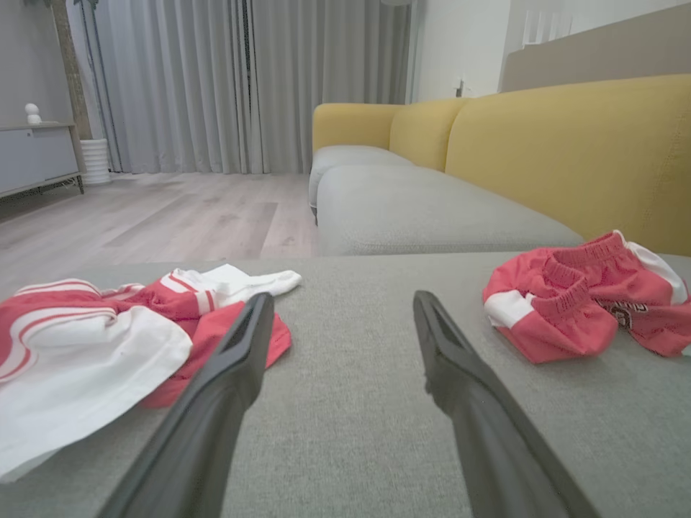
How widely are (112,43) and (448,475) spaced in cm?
424.0

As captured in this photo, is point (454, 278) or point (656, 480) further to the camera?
point (454, 278)

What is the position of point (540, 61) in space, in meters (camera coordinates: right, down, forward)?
(0.833, -0.846, 1.519)

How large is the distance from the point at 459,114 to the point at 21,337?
1.745 metres

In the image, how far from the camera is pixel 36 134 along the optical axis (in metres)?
2.088

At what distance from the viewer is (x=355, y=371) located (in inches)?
10.38

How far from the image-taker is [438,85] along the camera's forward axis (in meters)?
2.678

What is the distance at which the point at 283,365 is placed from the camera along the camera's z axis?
0.878 ft

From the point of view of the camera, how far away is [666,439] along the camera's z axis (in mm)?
216

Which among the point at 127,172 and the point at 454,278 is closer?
the point at 454,278

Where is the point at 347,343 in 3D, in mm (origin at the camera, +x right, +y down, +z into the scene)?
(2, 71, 293)

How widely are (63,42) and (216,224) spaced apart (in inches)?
82.76

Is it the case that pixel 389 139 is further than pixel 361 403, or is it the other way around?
pixel 389 139

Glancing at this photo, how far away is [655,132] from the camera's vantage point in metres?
0.680

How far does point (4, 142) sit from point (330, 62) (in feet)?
8.732

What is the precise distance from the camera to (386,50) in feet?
11.389

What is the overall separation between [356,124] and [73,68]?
87.67 inches

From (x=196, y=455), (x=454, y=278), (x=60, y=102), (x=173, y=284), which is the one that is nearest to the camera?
(x=196, y=455)

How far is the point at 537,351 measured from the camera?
10.51 inches

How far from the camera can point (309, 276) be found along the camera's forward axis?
42.0cm

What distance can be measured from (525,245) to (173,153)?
12.082ft

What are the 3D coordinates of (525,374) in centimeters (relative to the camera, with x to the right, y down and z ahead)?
(13.7, 8.8, 26.4)

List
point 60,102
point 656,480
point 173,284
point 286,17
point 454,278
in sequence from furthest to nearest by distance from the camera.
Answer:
point 286,17 → point 60,102 → point 454,278 → point 173,284 → point 656,480
